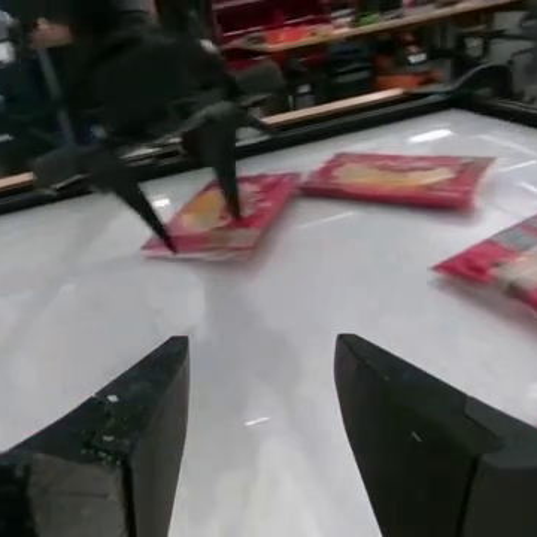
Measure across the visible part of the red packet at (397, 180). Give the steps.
Real size: about 15.1 cm
Edge pixels: (311, 177), (478, 183)
Size in pixels = sqrt((478 - 311)^2 + (183 - 177)^2) = 167 px
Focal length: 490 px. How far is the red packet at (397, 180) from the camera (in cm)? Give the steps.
Distance from the camera = focal length * real size / size in pixels = 490 * 15.1 / 167 = 44.3 cm
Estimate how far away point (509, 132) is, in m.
0.548
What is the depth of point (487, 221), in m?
0.385
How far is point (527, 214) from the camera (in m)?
0.384
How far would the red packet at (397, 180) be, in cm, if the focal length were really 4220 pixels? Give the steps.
Distance from the camera = focal length * real size / size in pixels = 4220 * 15.1 / 167 = 381.6 cm
